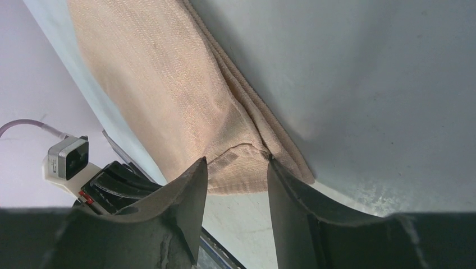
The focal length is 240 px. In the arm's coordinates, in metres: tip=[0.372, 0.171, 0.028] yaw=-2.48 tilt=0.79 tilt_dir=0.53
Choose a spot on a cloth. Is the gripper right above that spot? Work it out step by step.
Cloth: at (197, 115)
Going straight down, the gripper lands at: (246, 155)
Error right in the picture ≈ -0.053 m
Error up in the picture ≈ -0.002 m
Picture right, in the arm's axes = (cos(yaw), sin(yaw)) = (cos(-2.48), sin(-2.48)) = (-0.789, -0.614)
Picture up, in the arm's axes = (-sin(yaw), cos(yaw)) = (0.614, -0.789)
Move = error right × picture right + error up × picture up = -0.053 × (-0.789, -0.614) + (-0.002) × (0.614, -0.789) = (0.041, 0.034) m
Target = tip + move = (0.372, 0.171) + (0.041, 0.034) = (0.413, 0.205) m
Distance to move = √(0.041² + 0.034²) = 0.053 m
Lined up (within 0.02 m)? 0.053 ≥ 0.02, so no
